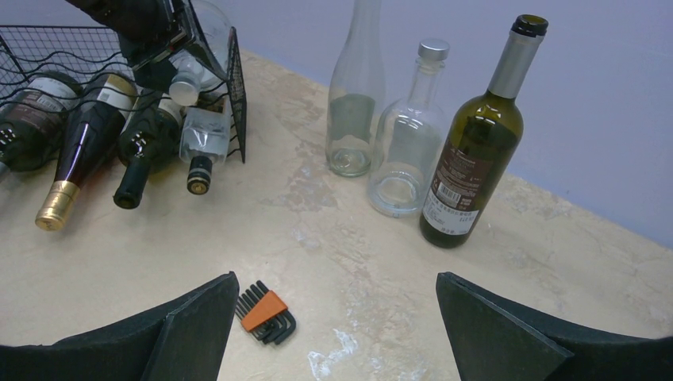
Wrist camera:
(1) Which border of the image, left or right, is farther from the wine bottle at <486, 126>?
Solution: left
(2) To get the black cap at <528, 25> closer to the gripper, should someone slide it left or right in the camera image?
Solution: left
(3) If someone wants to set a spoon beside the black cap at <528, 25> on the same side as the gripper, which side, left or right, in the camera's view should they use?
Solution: left
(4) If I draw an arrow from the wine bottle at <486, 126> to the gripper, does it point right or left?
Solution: left
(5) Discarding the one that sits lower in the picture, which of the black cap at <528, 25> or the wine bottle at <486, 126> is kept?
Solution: the black cap
